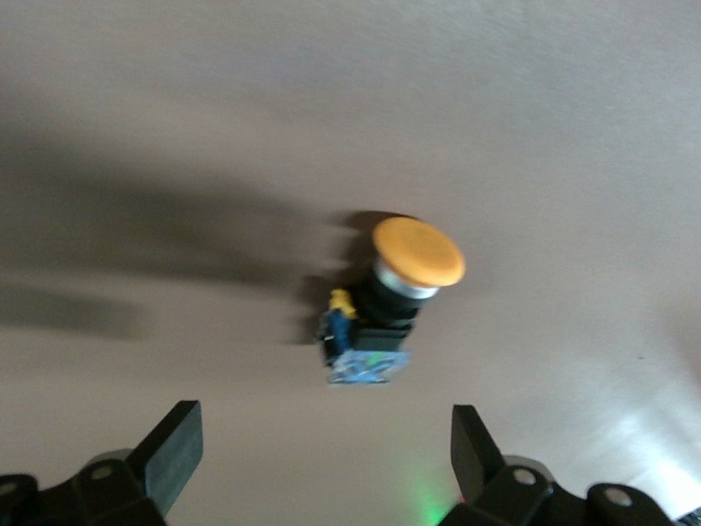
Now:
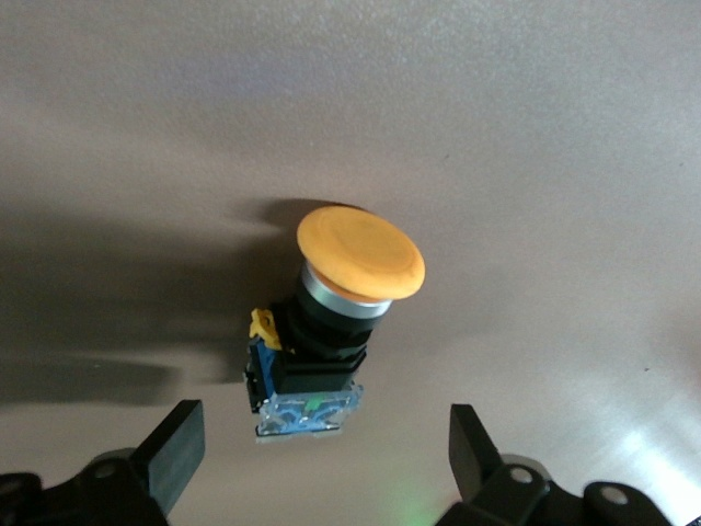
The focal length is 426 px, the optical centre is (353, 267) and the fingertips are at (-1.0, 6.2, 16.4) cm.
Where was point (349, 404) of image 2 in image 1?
[398, 363]
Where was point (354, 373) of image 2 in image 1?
[404, 338]
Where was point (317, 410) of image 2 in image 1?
[374, 366]
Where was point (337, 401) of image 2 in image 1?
[389, 360]
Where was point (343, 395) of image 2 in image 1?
[394, 355]
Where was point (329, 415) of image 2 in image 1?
[381, 371]
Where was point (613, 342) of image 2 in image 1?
[611, 332]
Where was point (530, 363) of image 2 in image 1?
[538, 344]
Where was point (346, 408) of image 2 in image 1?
[395, 366]
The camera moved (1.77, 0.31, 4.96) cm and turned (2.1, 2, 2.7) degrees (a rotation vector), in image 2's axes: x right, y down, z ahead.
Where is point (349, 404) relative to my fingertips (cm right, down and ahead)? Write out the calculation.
In image 1: (398, 363)
Lens distortion: small
Without the rotation = (398, 363) rotated by (-2.1, -2, -2.7) degrees = (388, 377)
Parallax in x = 388 - 349 = 39 px
Pixels from centre = 388 - 353 = 35 px
Depth = (focal length * move right - pixels from centre * move ahead) / parallax = (426 * 1.77 - 35 * 4.96) / 39 = (754.02 - 173.6) / 39 = 580.42 / 39 = 14.9 cm
Right of the camera = (x - centre x) * depth / focal length = (349 - 353) * 14.9 / 426 = -0.1 cm
Down from the camera = (y - centre y) * depth / focal length = (404 - 267) * 14.9 / 426 = 4.8 cm
Offset = (right, down, depth) - fingertips = (-0.1, 4.8, 14.9) - (-1.0, 6.2, 16.4) = (0.9, -1.4, -1.5) cm
Would closing now pinch that exact spot? maybe
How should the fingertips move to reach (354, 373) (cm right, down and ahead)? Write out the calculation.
In image 1: (404, 338)
Lens distortion: small
Without the rotation = (404, 338) rotated by (-2.1, -2, -2.7) degrees = (393, 352)
Parallax in x = 393 - 354 = 39 px
Pixels from centre = 393 - 353 = 40 px
Depth = (focal length * move right - pixels from centre * move ahead) / parallax = (426 * 1.77 - 40 * 4.96) / 39 = (754.02 - 198.4) / 39 = 555.62 / 39 = 14.2 cm
Right of the camera = (x - centre x) * depth / focal length = (354 - 353) * 14.2 / 426 = 0.0 cm
Down from the camera = (y - centre y) * depth / focal length = (373 - 267) * 14.2 / 426 = 3.5 cm
Offset = (right, down, depth) - fingertips = (0.0, 3.5, 14.2) - (-1.0, 6.2, 16.4) = (1.0, -2.7, -2.2) cm
Would closing now pinch that exact spot? no
